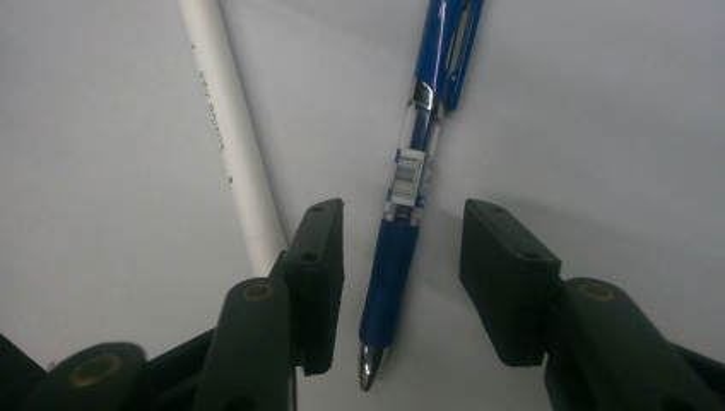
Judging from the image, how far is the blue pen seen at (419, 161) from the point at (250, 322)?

Straight-line distance, the blue pen seen at (419, 161) to the point at (250, 322): 0.070 m.

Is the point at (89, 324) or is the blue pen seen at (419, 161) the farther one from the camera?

Between the point at (89, 324) and the blue pen seen at (419, 161), the more distant from the lens is the point at (89, 324).

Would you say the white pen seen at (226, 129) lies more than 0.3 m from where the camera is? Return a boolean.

false

